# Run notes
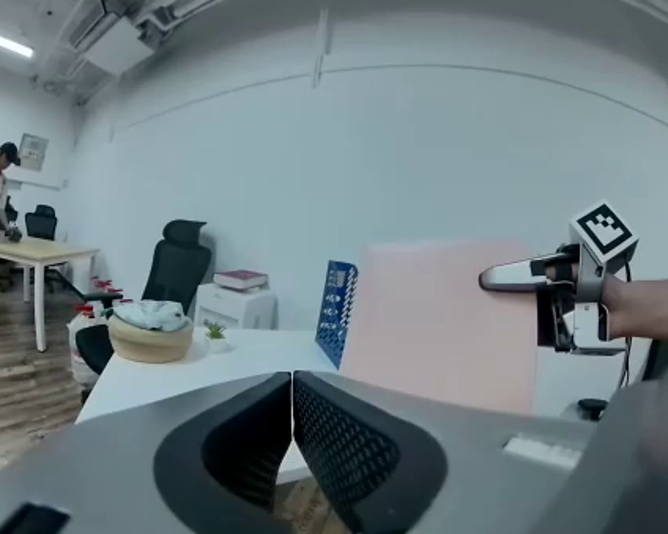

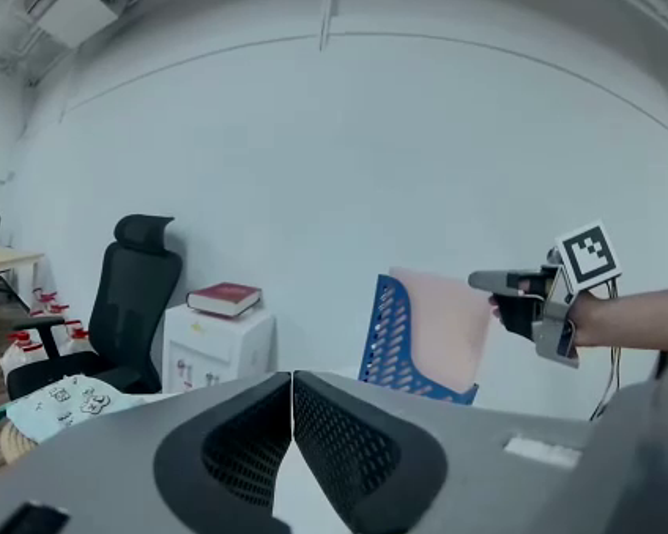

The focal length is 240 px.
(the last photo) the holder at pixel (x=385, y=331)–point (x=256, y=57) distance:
1.40 meters
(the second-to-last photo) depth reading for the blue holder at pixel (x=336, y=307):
0.90 meters
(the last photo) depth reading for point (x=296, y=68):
0.91 meters
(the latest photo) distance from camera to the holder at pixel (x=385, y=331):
0.58 meters
